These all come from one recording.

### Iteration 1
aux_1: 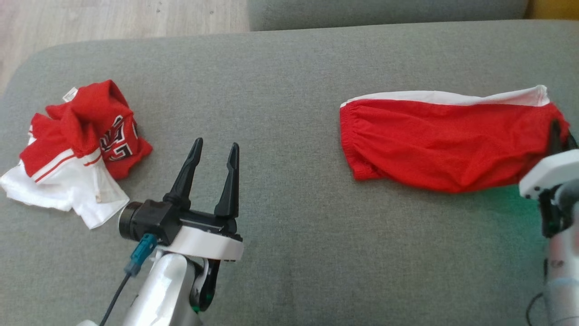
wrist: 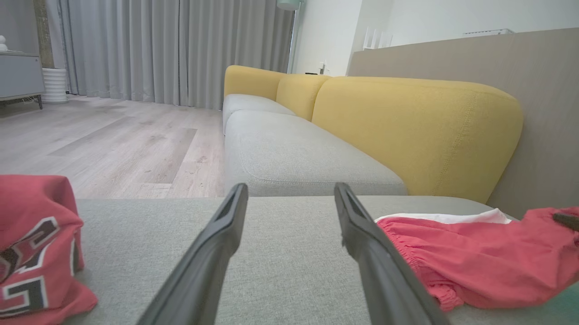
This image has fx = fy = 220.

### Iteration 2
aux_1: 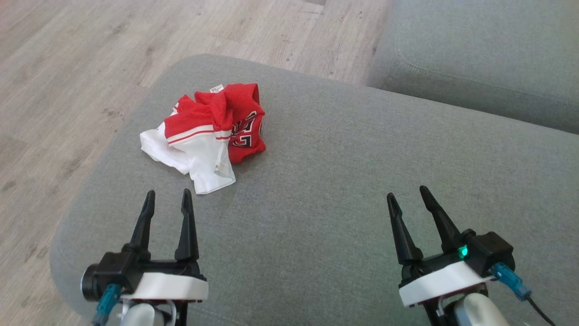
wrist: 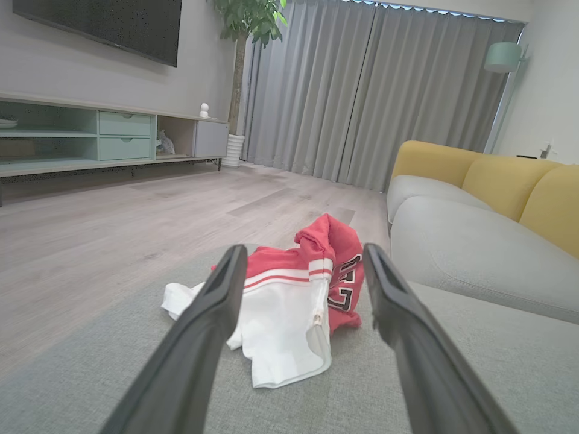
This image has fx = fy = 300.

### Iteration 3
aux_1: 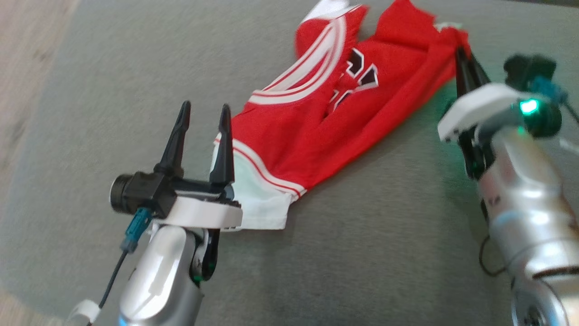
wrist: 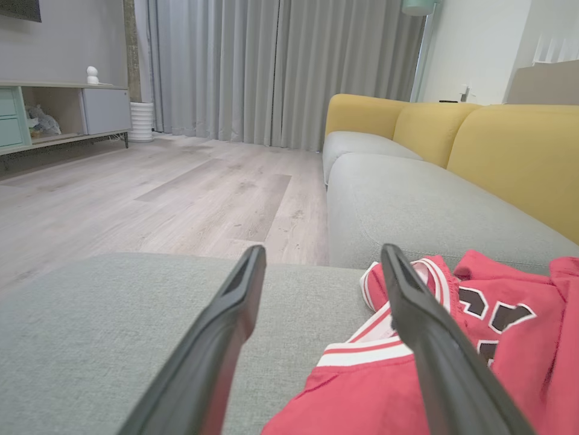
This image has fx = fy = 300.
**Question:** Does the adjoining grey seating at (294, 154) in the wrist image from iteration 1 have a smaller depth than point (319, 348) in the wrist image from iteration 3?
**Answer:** No.

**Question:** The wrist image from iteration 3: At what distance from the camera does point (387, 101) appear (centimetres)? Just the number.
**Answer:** 257

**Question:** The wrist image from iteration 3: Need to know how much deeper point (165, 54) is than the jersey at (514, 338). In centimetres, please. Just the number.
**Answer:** 314

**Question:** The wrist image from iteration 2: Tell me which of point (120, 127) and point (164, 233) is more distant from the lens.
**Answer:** point (120, 127)

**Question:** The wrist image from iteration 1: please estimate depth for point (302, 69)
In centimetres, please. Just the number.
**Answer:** 276

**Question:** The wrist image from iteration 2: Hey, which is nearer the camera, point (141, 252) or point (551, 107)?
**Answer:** point (141, 252)

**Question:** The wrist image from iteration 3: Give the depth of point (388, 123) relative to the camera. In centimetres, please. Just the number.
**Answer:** 254

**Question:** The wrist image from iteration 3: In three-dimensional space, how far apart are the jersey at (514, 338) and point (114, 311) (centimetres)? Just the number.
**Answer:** 35

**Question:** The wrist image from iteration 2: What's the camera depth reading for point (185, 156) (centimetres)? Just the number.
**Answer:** 252

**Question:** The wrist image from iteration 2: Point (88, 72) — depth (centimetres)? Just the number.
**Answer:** 191

